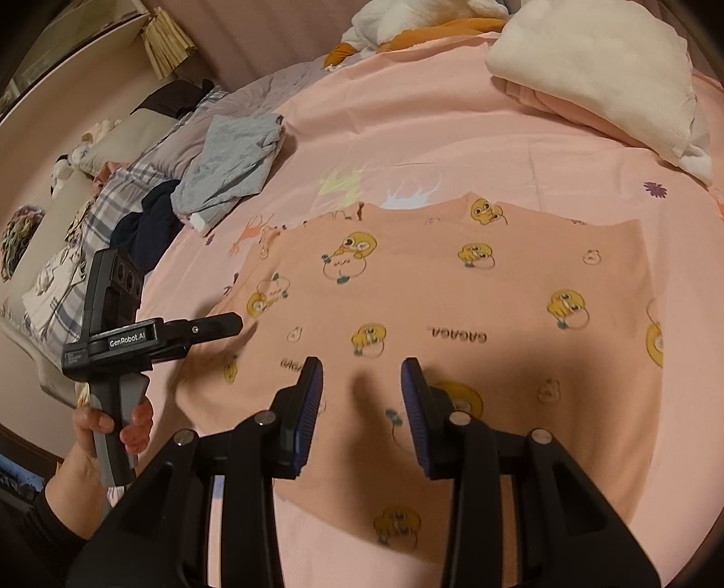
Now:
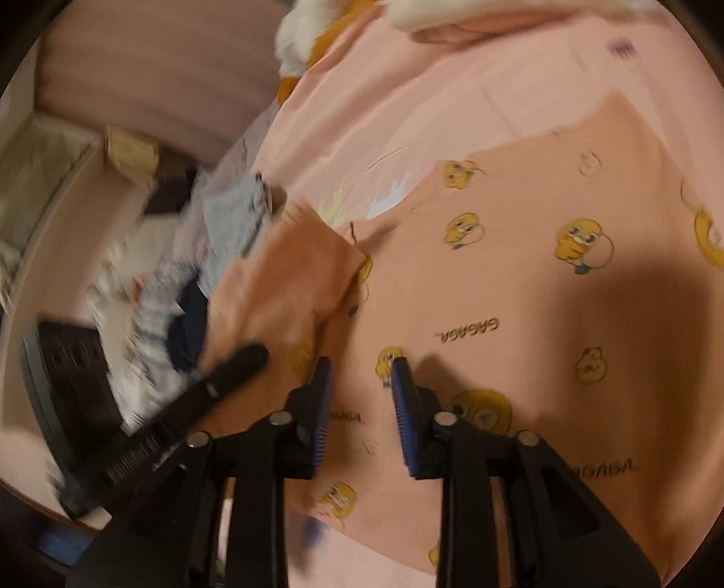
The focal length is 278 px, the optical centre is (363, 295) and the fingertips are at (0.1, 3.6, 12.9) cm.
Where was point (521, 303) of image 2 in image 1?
[509, 330]
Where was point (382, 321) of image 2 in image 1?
[373, 298]
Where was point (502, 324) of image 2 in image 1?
[489, 341]
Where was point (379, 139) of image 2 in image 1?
[418, 145]
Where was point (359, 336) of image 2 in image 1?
[343, 304]
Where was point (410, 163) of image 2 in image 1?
[440, 180]
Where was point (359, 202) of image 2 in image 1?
[377, 188]
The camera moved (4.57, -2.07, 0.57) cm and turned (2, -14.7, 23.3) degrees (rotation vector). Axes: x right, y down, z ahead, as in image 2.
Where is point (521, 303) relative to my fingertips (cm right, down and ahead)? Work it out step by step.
In image 1: (509, 330)
Lens distortion: large, but it mostly cancels out here
With the camera's turn undone = (509, 330) rotated by (-2, 14.7, -23.3) degrees = (620, 258)
Shift in x = 620 − 521 = 99 px
Pixels from centre = 620 − 363 = 257 px
Depth = (focal length × move right − pixels from centre × move ahead) / shift = (278 × 4.57 − 257 × 0.57) / 99 = (1270.46 − 146.49) / 99 = 1123.97 / 99 = 11.4 cm
Right of the camera ≈ 7.3 cm
Down from the camera ≈ 0.3 cm
Offset = (right, down, depth) − fingertips = (7.3, 0.3, 11.4) − (0.1, 3.6, 12.9) = (7.2, -3.3, -1.5) cm
Would closing now pinch that exact spot? no
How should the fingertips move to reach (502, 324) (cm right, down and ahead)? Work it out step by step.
In image 1: (489, 341)
Lens distortion: small
With the camera's turn undone = (489, 341) rotated by (-2, 14.7, -23.3) degrees = (600, 280)
Shift in x = 600 − 502 = 98 px
Pixels from centre = 600 − 363 = 237 px
Depth = (focal length × move right − pixels from centre × move ahead) / shift = (278 × 4.57 − 237 × 0.57) / 98 = (1270.46 − 135.09) / 98 = 1135.37 / 98 = 11.6 cm
Right of the camera ≈ 6.4 cm
Down from the camera ≈ 1.3 cm
Offset = (right, down, depth) − fingertips = (6.4, 1.3, 11.6) − (0.1, 3.6, 12.9) = (6.3, -2.3, -1.3) cm
Would closing now pinch that exact spot? no
